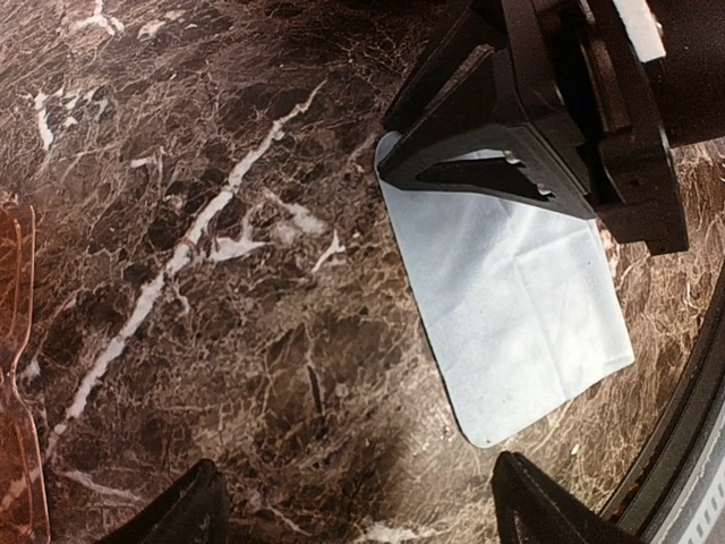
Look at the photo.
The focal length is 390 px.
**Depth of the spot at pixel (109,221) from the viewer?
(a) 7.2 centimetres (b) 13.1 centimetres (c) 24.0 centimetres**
(b) 13.1 centimetres

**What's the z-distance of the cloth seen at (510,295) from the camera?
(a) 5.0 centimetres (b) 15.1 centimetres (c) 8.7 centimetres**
(b) 15.1 centimetres

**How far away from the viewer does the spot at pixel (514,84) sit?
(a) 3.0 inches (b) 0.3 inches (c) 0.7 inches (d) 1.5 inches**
(a) 3.0 inches

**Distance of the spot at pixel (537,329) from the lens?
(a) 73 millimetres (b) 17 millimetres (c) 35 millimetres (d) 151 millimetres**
(d) 151 millimetres

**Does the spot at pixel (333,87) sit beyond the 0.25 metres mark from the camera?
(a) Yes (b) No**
(b) No

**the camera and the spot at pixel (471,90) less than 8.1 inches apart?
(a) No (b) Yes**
(b) Yes

